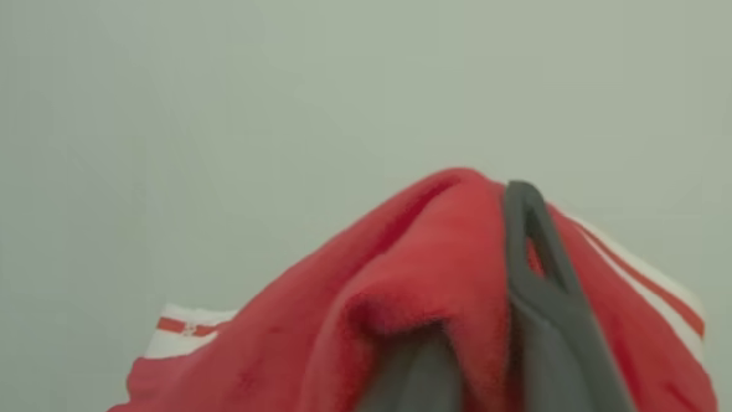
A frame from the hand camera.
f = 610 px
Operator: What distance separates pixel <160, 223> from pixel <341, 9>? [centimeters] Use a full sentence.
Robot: In the real scene, pixel <160, 223> and pixel <341, 9> are separated by 29.7 centimeters, point to point.
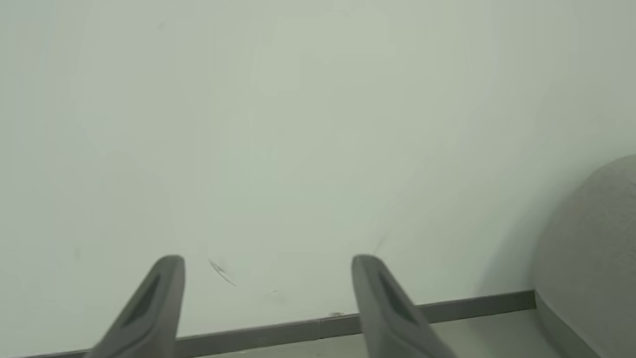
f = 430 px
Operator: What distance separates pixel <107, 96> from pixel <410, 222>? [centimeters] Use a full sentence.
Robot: In the real scene, pixel <107, 96> and pixel <410, 222> are separated by 46.5 centimeters, point to point.
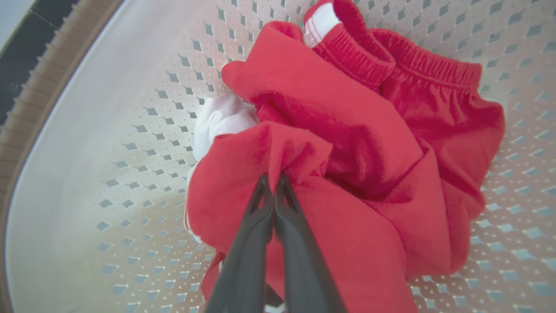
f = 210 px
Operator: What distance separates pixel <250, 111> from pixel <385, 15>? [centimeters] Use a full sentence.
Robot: In the real scene, pixel <250, 111> and pixel <385, 15> are separated by 12.7 centimeters, point to point.
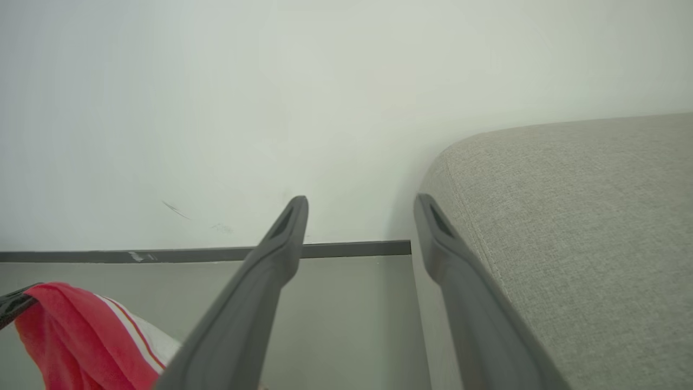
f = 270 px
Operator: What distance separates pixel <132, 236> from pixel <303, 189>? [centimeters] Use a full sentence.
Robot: In the real scene, pixel <132, 236> and pixel <303, 189> are separated by 47.4 centimeters, point to point.
